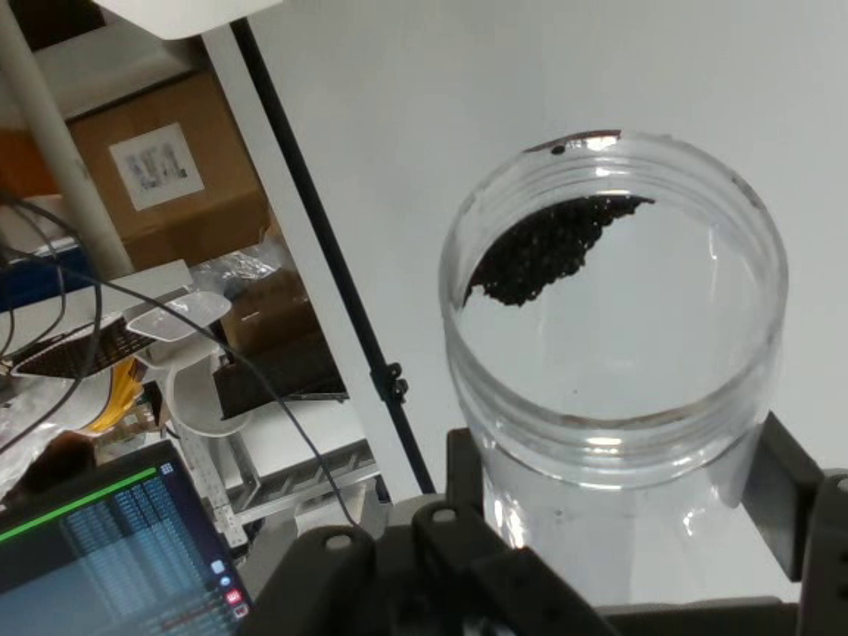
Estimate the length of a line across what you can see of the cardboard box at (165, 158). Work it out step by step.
Physical size ≈ 23.7 cm
Endpoints: (140, 96), (207, 258)
Size in pixels = √((207 − 140)² + (258 − 96)²) = 175 px
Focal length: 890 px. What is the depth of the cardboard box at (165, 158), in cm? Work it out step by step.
Depth = focal length × physical size ÷ size in pixels = 890 × 23.7 ÷ 175 = 120.5 cm
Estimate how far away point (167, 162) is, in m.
1.266
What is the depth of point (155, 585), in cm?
101.1
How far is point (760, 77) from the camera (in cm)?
97.1
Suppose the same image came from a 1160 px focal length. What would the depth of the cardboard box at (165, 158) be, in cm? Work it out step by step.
Depth = focal length × physical size ÷ size in pixels = 1160 × 23.7 ÷ 175 = 157.1 cm
